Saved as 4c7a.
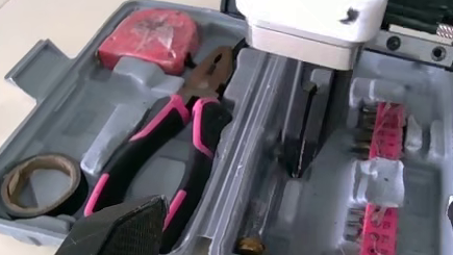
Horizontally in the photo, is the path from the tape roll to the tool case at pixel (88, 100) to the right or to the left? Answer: right
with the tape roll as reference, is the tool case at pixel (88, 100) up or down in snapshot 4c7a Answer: up
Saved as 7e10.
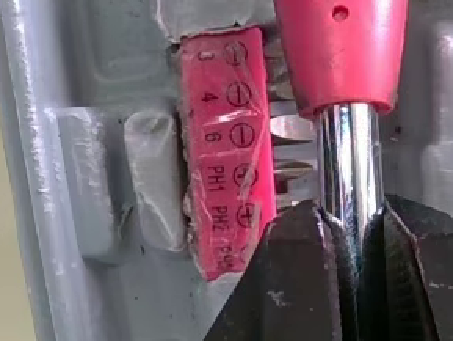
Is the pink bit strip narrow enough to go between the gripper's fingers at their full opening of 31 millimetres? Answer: yep
